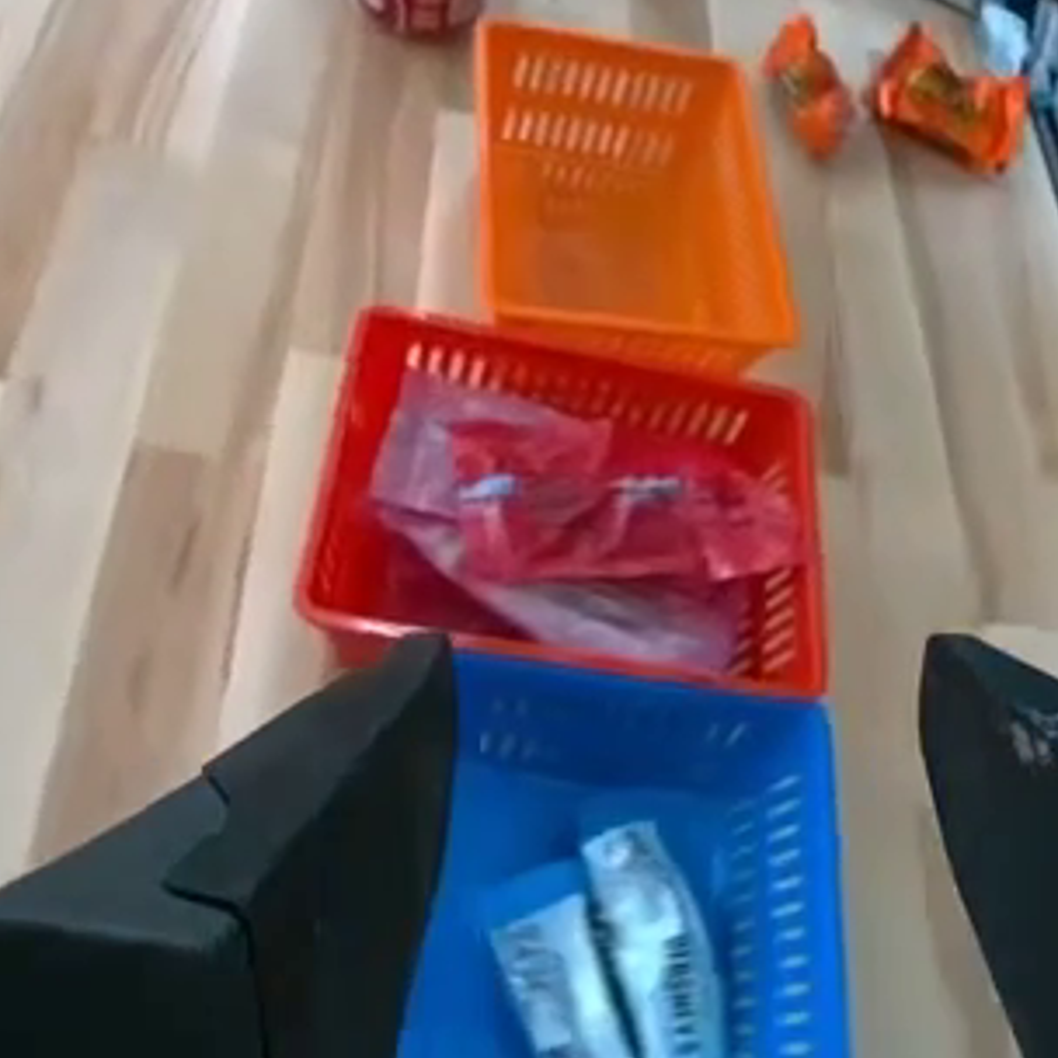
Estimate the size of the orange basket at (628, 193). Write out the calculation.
Actual size ≈ 12.3 cm
Opposite edges: (478, 196), (770, 196)
Size in the image = 770 − 478 = 292 px
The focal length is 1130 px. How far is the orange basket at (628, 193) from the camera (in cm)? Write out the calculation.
Depth = focal length × actual size ÷ size in the image = 1130 × 12.3 ÷ 292 = 47.6 cm
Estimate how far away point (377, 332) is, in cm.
36.0
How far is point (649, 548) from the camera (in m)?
0.346
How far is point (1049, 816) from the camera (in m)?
0.082
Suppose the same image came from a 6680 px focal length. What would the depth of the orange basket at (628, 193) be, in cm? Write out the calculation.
Depth = focal length × actual size ÷ size in the image = 6680 × 12.3 ÷ 292 = 281.4 cm
